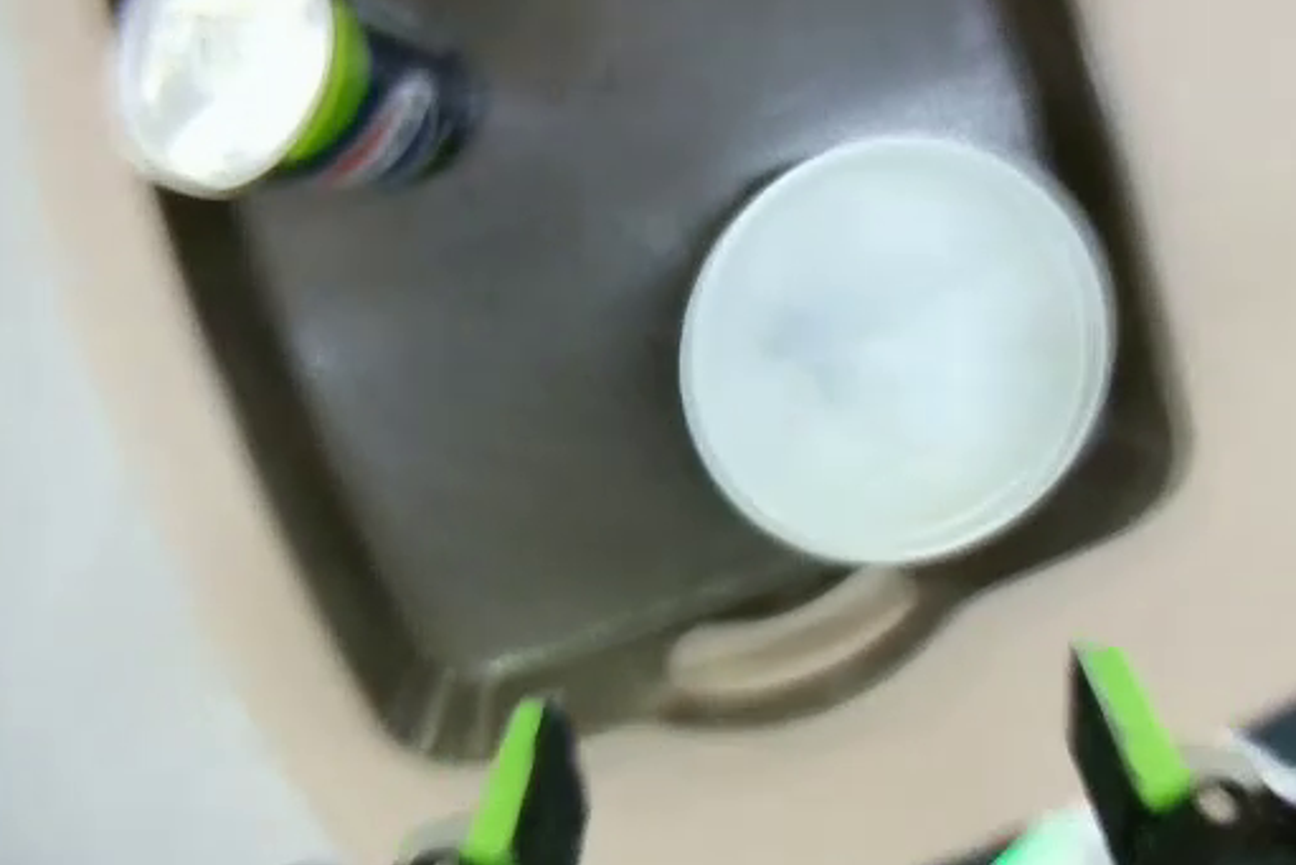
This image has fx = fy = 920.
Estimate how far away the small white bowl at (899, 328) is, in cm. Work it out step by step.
Actual size ≈ 13.6 cm
Opposite edges: (896, 138), (896, 561)
Apparent size = 561 − 138 = 423 px
Depth = focal length × actual size / apparent size = 920 × 13.6 / 423 = 29.6 cm
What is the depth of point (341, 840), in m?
0.30
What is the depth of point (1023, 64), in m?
0.28
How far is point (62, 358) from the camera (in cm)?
25.9
